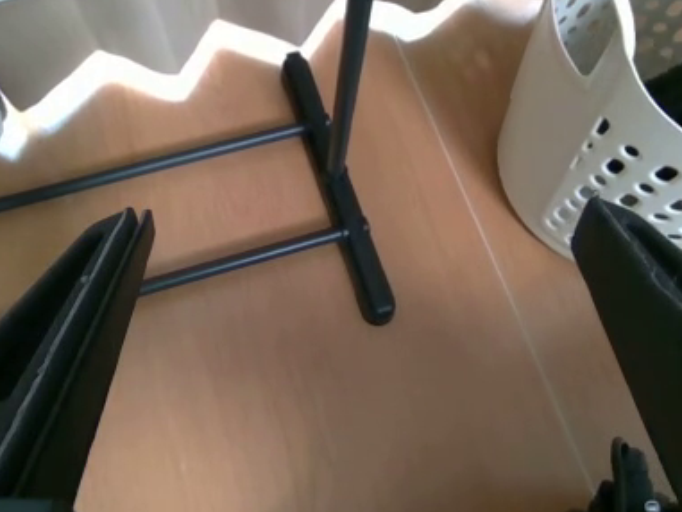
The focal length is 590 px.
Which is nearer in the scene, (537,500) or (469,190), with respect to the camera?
(537,500)

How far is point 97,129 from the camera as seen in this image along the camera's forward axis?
797mm

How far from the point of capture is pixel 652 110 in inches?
18.38

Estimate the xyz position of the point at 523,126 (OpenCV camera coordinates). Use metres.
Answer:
(0.207, -0.148, 0.672)

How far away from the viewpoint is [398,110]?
848 millimetres

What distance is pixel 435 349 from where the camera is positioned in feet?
2.37

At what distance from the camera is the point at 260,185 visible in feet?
2.57

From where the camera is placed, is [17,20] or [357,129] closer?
[17,20]

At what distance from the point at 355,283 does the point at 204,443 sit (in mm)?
258

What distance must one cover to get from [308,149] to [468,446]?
1.409 feet

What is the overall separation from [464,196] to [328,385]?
0.31 metres

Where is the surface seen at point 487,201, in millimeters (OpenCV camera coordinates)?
(197, -75, 801)

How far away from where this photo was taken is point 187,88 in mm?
831

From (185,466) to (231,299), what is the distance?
0.20 meters

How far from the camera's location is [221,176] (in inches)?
30.90

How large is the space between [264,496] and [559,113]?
0.51 metres

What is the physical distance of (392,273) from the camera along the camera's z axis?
29.73 inches

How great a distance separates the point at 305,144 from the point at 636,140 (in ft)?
1.41

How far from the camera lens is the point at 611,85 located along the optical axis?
488mm

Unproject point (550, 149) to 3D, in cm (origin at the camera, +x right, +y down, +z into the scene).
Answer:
(22.1, -11.4, 62.7)
